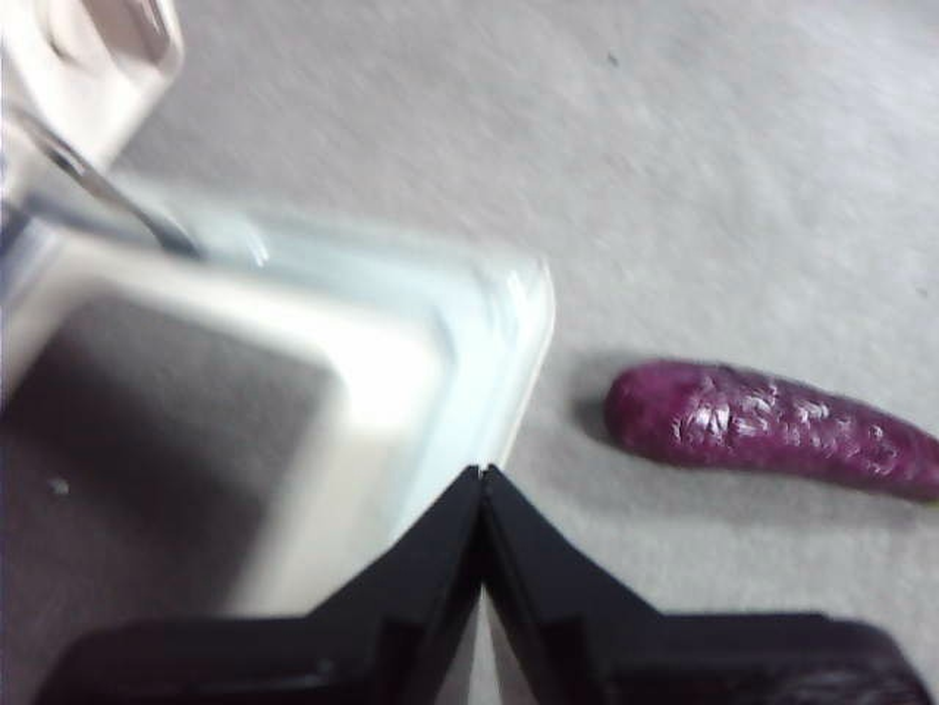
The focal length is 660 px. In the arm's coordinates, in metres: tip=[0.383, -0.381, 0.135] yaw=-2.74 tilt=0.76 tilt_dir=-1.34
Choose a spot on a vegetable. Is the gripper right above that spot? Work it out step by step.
Vegetable: pixel (672, 411)
Spot straight below the gripper: (428, 567)
Gap right in the picture: about 0.082 m
Gap up in the picture: about 0.051 m
Picture right, in the arm's axes = (cos(yaw), sin(yaw)) = (cos(-2.74), sin(-2.74)) = (-0.920, -0.391)
Picture up, in the arm's axes = (-sin(yaw), cos(yaw)) = (0.391, -0.920)
Move = gap right * picture right + gap up * picture up = 0.082 * (-0.920, -0.391) + 0.051 * (0.391, -0.920) = (-0.055, -0.079) m
Goal = tip + move = (0.383, -0.381) + (-0.055, -0.079) = (0.328, -0.460) m
Distance to move = sqrt((-0.055)^2 + (-0.079)^2) = 0.096 m
Lined up (within 0.02 m)? 0.096 >= 0.02, so no
